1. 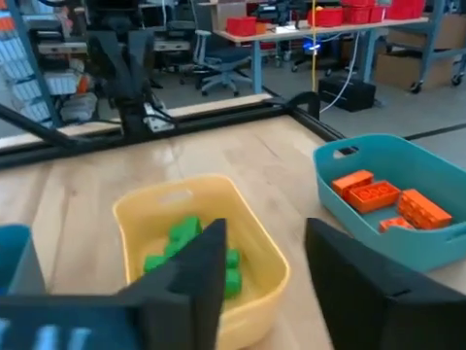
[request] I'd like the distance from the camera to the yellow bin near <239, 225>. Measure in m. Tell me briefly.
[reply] 0.38 m, roughly.
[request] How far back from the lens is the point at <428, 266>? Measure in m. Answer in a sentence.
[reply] I'd estimate 0.33 m.
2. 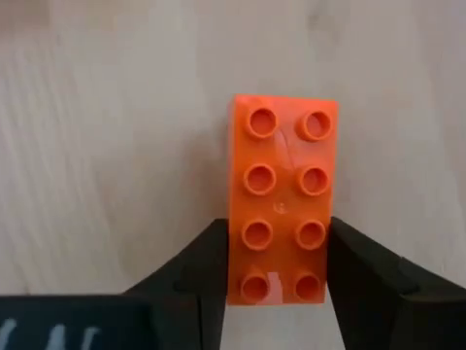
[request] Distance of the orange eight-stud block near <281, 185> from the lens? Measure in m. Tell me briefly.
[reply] 0.09 m or so.
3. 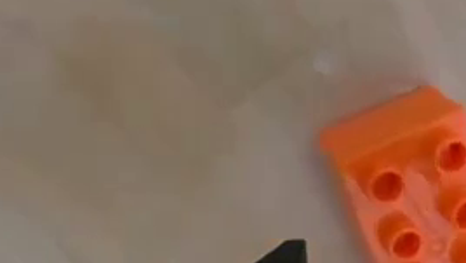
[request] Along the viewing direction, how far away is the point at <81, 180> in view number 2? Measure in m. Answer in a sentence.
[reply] It's 0.12 m away.
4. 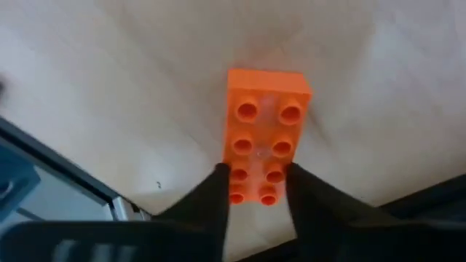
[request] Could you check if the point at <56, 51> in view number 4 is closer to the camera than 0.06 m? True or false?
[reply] False
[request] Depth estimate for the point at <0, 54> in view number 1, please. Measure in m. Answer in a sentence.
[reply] It's 2.22 m away.
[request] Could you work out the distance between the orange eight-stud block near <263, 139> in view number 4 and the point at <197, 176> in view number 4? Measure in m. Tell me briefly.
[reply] About 0.07 m, straight-line.
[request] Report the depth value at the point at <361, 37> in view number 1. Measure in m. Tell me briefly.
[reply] Depth: 3.08 m.
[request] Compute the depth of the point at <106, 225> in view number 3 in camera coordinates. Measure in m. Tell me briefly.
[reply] Maybe 0.14 m.
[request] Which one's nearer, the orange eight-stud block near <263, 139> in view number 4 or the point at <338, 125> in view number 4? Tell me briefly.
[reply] The orange eight-stud block near <263, 139> in view number 4.
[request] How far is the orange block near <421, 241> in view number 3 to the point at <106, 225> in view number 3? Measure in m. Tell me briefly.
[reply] Looks like 0.07 m.
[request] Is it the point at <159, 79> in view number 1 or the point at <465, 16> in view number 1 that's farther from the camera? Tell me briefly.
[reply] the point at <159, 79> in view number 1
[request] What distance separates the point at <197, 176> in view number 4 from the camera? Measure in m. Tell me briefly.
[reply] Around 0.15 m.
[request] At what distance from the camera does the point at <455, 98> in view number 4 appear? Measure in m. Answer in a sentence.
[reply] The camera is 0.11 m from the point at <455, 98> in view number 4.
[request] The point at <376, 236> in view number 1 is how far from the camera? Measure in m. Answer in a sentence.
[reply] I'd say 0.34 m.
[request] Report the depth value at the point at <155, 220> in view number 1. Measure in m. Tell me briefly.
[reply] 0.40 m from the camera.
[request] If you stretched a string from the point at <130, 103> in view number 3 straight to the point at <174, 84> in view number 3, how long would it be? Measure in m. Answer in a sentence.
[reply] I get 0.01 m.
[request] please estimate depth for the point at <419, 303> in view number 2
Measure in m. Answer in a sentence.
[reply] That's 0.05 m.
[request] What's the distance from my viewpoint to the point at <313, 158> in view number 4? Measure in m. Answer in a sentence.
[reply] It's 0.14 m away.
